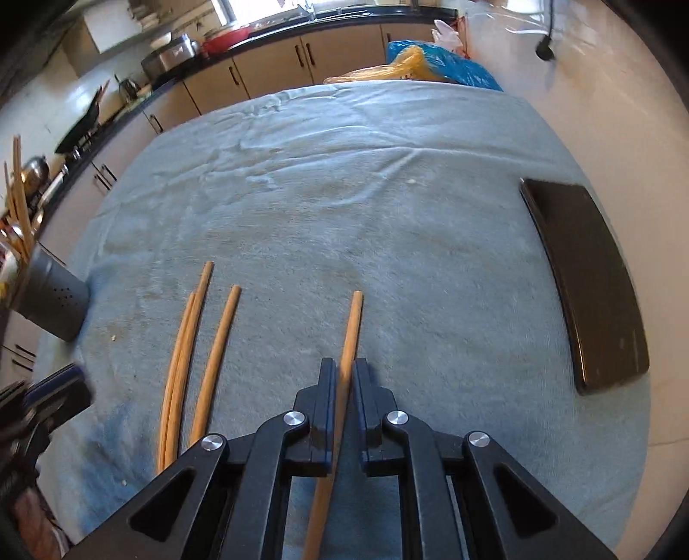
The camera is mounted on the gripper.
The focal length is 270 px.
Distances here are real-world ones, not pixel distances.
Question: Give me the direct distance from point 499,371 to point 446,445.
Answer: Straight line: 7 cm.

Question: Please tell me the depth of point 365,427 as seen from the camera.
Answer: The camera is 8 cm from point 365,427.

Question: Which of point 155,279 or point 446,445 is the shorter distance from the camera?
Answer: Point 446,445, it seems.

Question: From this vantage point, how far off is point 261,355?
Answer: Somewhere near 14 cm.

